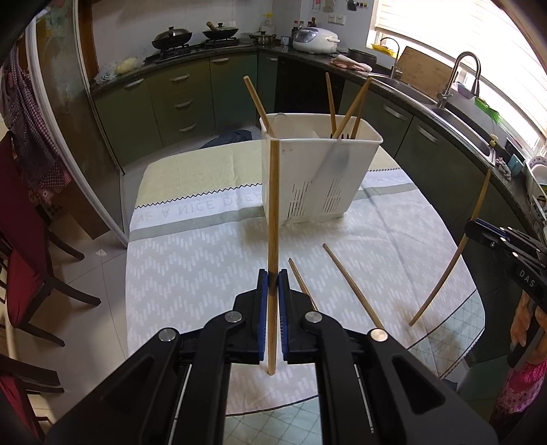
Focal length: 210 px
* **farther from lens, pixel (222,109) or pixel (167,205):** Pixel (222,109)
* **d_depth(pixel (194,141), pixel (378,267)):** 1.33m
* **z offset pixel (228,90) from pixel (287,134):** 1.17m
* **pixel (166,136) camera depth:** 1.43m
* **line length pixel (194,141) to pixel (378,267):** 1.76m
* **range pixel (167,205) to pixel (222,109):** 1.52m
